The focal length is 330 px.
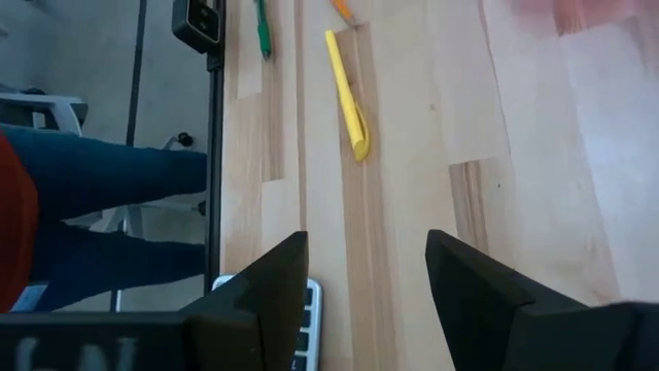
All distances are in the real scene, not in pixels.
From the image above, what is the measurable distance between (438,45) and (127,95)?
2.208 meters

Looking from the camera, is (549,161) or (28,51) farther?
(28,51)

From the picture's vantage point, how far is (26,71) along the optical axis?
2722 mm

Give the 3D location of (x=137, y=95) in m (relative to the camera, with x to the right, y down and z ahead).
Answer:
(-1.142, -0.534, 1.939)

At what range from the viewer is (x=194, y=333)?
39mm

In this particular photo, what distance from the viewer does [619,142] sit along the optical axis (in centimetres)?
20.8

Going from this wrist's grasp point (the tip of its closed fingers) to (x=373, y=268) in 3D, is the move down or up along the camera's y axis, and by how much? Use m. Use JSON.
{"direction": "down", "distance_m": 0.047}

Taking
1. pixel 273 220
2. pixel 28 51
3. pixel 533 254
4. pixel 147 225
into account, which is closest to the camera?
pixel 533 254

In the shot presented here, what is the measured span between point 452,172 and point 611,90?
0.112 metres

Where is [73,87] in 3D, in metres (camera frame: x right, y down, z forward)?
(-1.816, -0.698, 2.314)

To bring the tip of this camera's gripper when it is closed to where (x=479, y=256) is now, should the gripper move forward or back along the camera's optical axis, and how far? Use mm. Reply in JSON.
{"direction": "back", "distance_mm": 25}

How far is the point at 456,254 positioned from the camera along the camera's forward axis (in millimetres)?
85

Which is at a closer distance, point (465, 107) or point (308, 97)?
point (465, 107)

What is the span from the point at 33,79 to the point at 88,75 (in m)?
0.813

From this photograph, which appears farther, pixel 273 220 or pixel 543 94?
pixel 273 220

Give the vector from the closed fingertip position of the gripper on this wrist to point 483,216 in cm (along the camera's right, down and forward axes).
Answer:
(9.7, 0.3, 12.7)

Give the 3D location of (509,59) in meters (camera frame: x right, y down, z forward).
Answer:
(0.133, -0.095, 0.248)

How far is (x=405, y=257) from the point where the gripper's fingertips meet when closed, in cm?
15.8

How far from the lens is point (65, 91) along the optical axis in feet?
7.741

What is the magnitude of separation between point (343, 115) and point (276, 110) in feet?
0.255

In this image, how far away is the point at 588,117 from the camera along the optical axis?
21.8 centimetres

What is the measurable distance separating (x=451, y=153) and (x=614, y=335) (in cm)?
22.6

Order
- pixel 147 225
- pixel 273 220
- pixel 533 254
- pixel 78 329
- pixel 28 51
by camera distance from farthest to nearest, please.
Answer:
pixel 28 51, pixel 147 225, pixel 273 220, pixel 533 254, pixel 78 329

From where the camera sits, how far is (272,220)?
0.319 metres

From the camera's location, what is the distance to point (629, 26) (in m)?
0.217

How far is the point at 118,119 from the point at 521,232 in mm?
2292

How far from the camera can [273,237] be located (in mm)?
315
